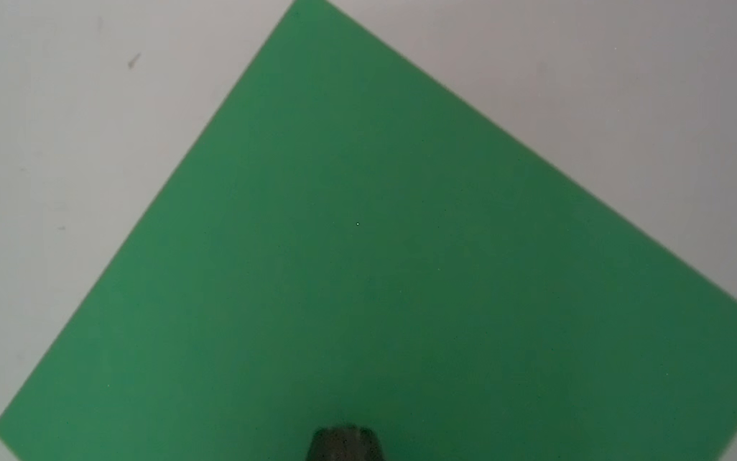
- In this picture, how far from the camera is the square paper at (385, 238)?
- 0.106 m
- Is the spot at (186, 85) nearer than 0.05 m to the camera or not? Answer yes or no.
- no
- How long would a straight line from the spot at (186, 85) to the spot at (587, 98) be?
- 0.090 m
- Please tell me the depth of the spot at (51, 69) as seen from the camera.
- 0.113 m
